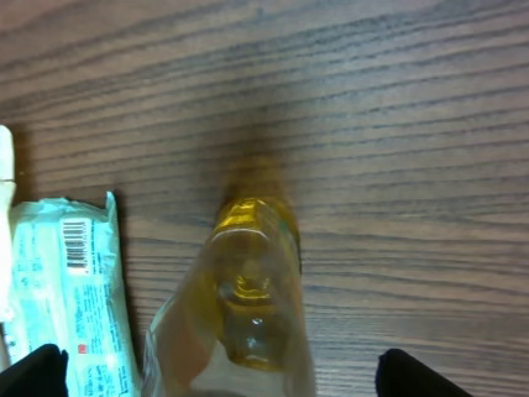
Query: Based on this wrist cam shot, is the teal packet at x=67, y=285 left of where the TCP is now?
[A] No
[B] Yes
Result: [B] Yes
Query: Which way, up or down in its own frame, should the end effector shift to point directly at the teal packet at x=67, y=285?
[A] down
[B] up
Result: [A] down
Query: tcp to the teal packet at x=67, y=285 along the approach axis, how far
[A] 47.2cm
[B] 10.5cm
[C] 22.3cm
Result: [B] 10.5cm
